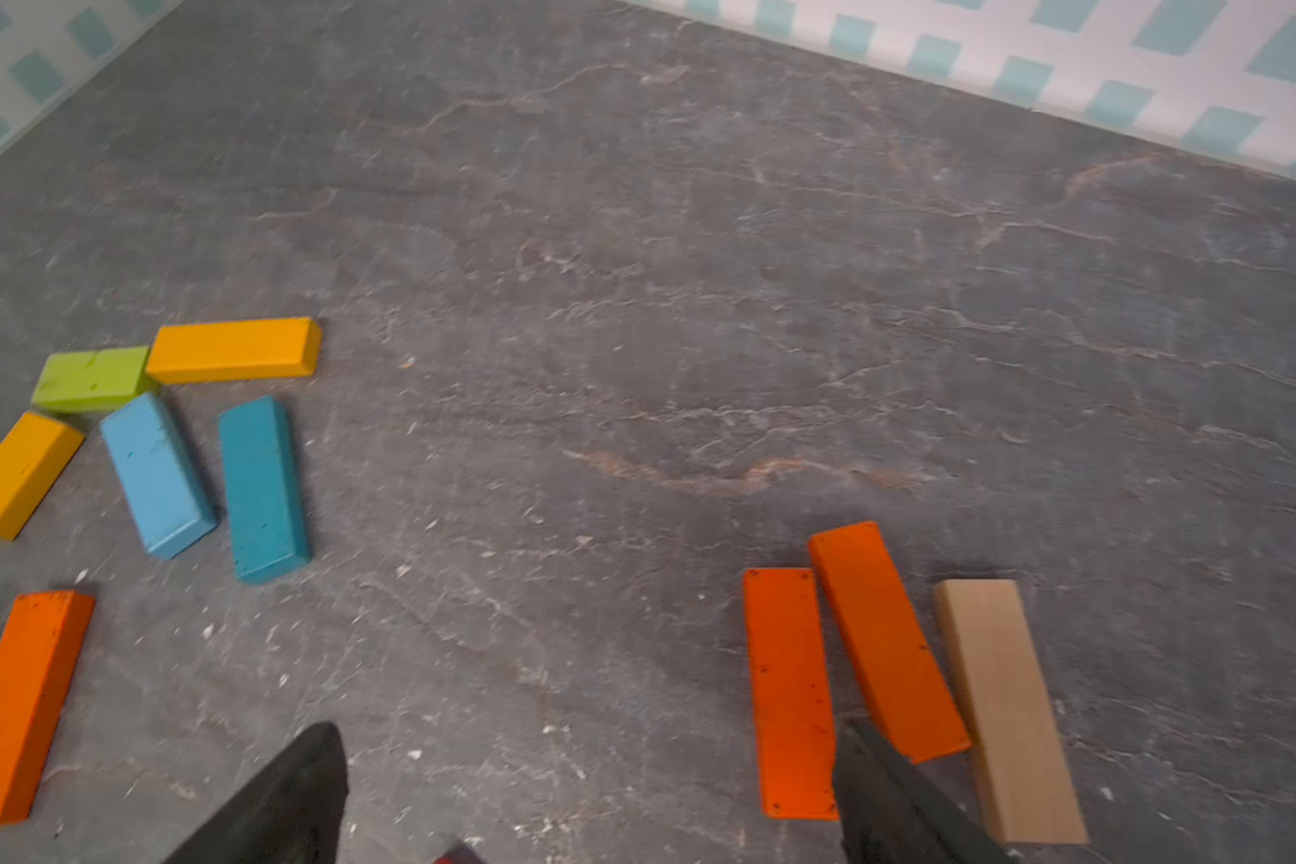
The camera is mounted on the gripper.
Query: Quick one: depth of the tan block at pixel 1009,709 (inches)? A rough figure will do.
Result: About 9 in from the camera.
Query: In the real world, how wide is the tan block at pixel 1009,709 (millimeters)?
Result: The tan block at pixel 1009,709: about 35 mm.
